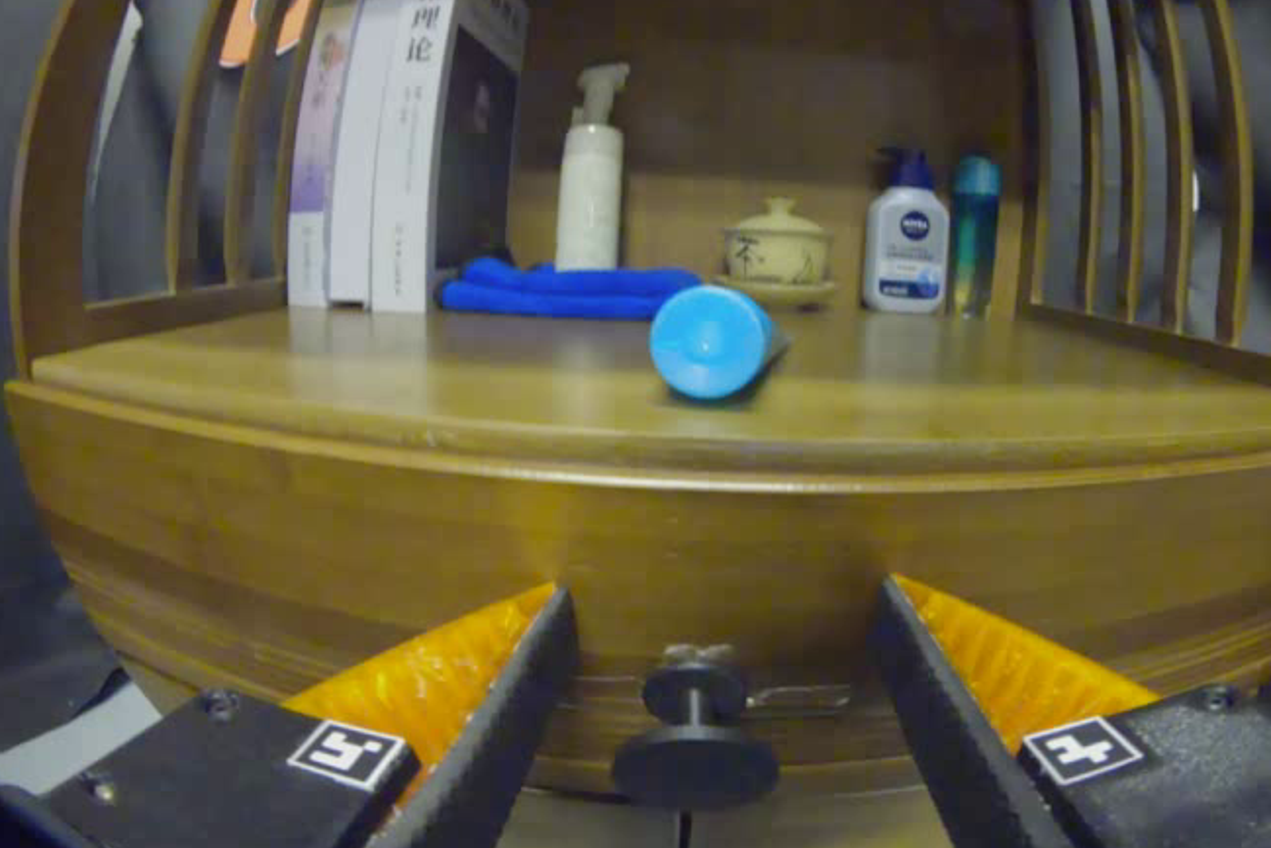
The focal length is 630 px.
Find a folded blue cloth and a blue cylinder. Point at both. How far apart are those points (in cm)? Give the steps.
Folded blue cloth: pixel (564, 288), depth ≈ 34.0 cm
Blue cylinder: pixel (711, 341), depth ≈ 16.5 cm
Offset in the image plane ≈ 9.2 cm
Depth offset = 34.0 - 16.5 = 17.5 cm
Distance = √(offset in the image plane² + depth offset²) = √(9.2² + 17.5²) = 19.8 cm
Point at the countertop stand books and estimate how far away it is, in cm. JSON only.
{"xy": [416, 141], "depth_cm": 30.1}
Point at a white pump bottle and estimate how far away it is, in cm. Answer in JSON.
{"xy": [590, 171], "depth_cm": 41.7}
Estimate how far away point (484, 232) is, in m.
0.41
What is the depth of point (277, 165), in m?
0.29
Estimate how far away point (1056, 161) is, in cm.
43.2
